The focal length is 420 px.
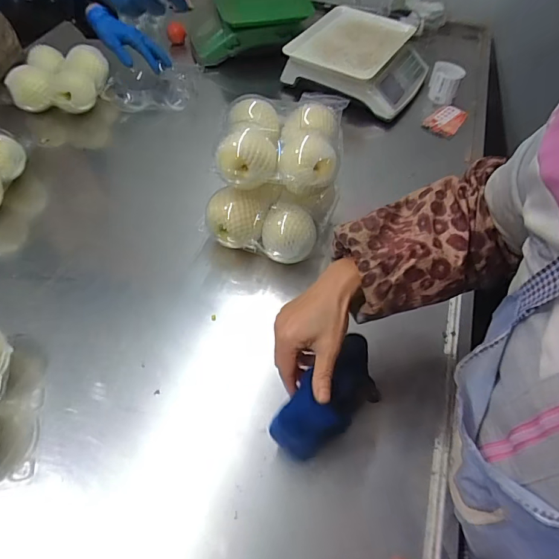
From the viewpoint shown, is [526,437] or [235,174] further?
[235,174]

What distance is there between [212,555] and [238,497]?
6.0 cm

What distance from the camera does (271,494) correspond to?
489mm

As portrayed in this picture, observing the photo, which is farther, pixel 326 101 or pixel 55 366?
pixel 326 101

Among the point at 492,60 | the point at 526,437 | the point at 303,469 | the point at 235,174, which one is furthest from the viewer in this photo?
the point at 492,60

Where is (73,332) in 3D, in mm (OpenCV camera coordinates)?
(-292, 76, 592)

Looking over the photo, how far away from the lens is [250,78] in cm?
104.9

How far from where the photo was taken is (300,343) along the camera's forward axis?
0.425m

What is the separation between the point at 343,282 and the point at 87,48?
2.650ft

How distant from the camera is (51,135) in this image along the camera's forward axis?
91.1cm

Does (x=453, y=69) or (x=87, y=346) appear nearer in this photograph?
(x=87, y=346)

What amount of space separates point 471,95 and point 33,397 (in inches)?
42.95

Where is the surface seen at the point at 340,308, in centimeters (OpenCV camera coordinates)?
(6.2, 2.9, 42.7)

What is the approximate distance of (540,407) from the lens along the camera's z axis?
26.0 cm

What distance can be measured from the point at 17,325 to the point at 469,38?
125.3 cm

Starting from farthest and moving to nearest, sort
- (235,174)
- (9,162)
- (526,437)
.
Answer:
(9,162), (235,174), (526,437)

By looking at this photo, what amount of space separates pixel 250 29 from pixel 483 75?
0.572m

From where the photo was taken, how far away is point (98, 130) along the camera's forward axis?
0.956 meters

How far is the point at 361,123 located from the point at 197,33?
0.465 metres

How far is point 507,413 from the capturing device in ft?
1.007

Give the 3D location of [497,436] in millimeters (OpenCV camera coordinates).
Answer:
(169, 121, 333)

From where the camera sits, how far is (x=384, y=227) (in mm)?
447

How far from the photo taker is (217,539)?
0.459 m
